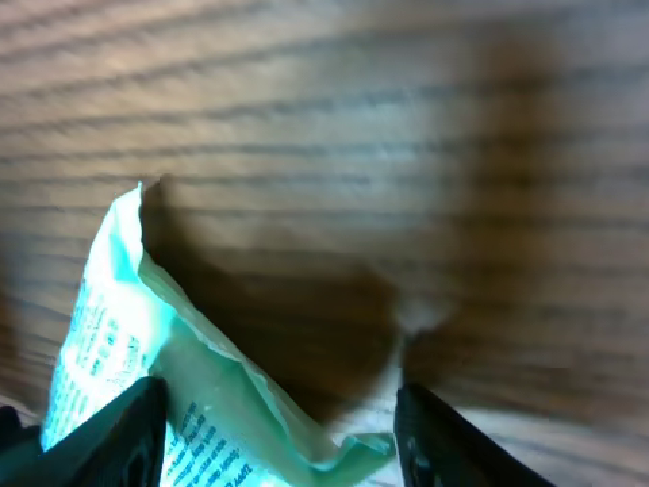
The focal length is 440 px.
**What is the separation between the fingertips and the teal plastic packet at (x=245, y=440) in cm?**
1.2cm

